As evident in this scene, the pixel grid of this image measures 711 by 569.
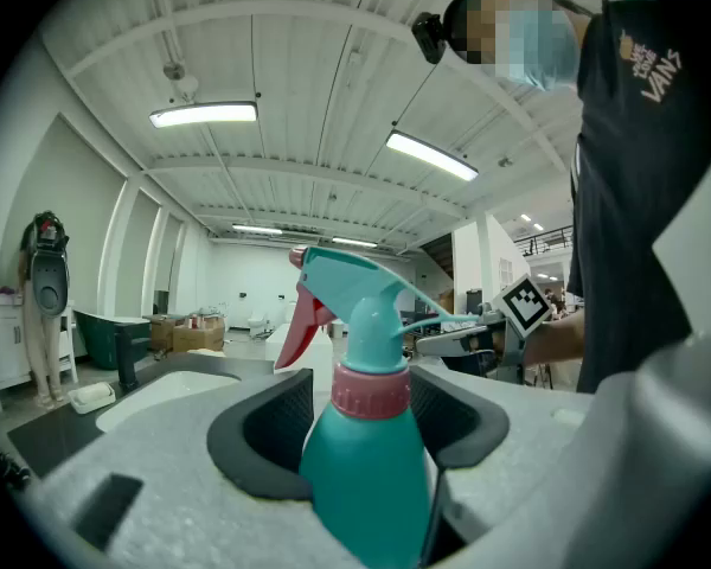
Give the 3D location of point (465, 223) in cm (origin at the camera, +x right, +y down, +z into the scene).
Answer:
(216.5, -121.5, 309.9)

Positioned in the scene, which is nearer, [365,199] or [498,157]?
[498,157]

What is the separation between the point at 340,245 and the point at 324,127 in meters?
3.56

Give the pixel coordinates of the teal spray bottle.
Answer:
[367, 468]

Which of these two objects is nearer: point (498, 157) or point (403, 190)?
point (498, 157)

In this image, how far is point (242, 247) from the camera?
457.1 cm

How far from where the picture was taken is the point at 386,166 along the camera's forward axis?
7.347 feet

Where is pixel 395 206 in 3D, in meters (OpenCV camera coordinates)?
(0.779, -1.541, 3.323)

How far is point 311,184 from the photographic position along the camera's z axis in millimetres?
2733

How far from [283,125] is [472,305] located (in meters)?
4.14

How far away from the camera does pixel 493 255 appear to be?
2526mm

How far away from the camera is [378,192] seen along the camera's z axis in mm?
2564

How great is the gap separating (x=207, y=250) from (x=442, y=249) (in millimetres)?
6497

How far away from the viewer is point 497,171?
1.90 m

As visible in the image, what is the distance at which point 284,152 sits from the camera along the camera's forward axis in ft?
6.51

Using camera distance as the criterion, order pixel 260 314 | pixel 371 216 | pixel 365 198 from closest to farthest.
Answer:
1. pixel 365 198
2. pixel 371 216
3. pixel 260 314

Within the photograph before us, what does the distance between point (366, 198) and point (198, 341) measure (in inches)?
145.31

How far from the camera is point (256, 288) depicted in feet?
15.31
